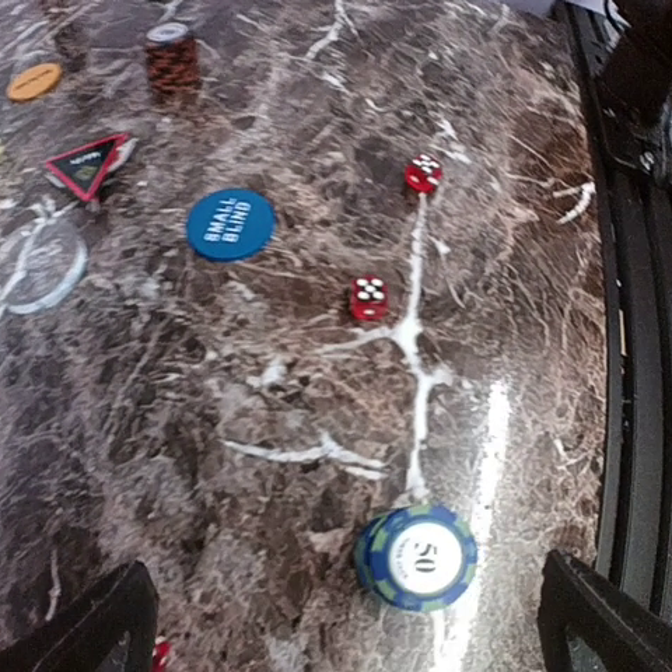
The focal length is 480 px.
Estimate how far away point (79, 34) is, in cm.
34.8
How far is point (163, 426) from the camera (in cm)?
20.6
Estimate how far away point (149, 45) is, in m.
0.265
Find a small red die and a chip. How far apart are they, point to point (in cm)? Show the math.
Small red die: pixel (368, 304), depth ≈ 22.3 cm
Chip: pixel (415, 553), depth ≈ 15.8 cm
Offset in the image plane ≈ 9.3 cm
Depth offset = 22.3 - 15.8 = 6.5 cm
Distance = √(offset in the image plane² + depth offset²) = √(9.3² + 6.5²) = 11.3 cm
